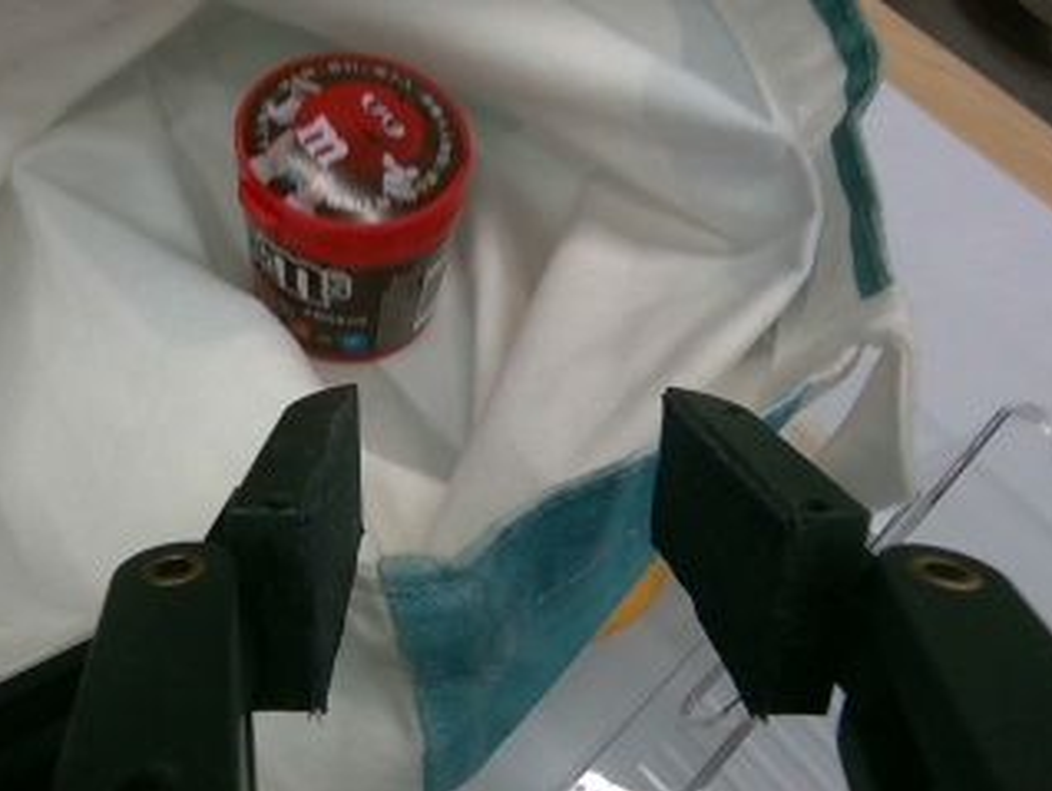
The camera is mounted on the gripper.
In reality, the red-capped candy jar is 5.6 cm wide.
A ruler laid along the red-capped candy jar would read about 9.1 cm.
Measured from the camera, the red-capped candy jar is 18.9 cm away.
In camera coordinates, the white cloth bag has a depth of 20.1 cm.
